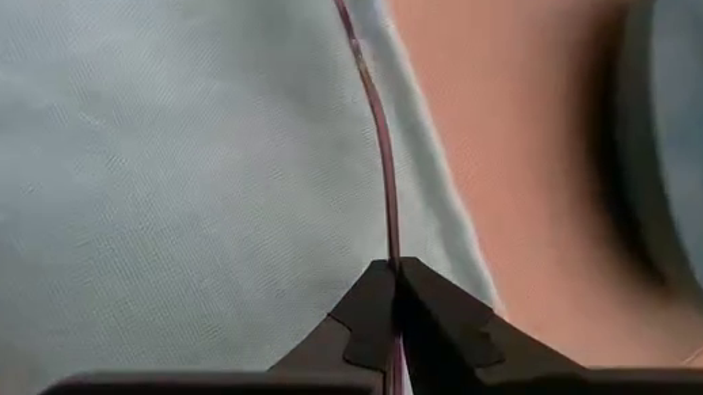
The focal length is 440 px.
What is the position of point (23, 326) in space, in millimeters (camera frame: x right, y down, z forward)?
(-66, 26, 88)

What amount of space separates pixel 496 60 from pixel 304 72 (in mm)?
83

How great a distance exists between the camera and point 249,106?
11.6cm

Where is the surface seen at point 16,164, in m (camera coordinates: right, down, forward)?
(-0.068, -0.007, 0.089)

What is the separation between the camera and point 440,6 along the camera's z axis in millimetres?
156

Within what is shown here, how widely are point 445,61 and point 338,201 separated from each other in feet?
0.220

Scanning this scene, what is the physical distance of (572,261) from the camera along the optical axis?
7.19 inches

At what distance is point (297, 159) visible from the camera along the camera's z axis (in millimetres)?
122

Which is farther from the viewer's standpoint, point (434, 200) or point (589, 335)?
point (589, 335)

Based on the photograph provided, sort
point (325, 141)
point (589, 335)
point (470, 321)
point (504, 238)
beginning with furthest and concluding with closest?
point (589, 335) > point (504, 238) > point (325, 141) > point (470, 321)

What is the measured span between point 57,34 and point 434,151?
4.19 inches

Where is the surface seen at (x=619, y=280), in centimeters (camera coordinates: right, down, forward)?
(12.4, 3.8, 20.0)

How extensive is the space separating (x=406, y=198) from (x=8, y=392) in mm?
108

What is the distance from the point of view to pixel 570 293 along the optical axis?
0.180m

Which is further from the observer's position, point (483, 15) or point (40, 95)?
point (483, 15)

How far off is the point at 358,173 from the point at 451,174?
3.7 centimetres

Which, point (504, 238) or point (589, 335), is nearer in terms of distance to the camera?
point (504, 238)

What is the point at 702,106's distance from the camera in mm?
238

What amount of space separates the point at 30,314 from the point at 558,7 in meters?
0.217

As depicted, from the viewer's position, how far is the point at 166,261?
10.2 cm

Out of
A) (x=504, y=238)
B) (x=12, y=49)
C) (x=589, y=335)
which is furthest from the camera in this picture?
(x=589, y=335)

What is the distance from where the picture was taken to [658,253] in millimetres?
185

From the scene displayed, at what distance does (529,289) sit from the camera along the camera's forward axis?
0.167 m
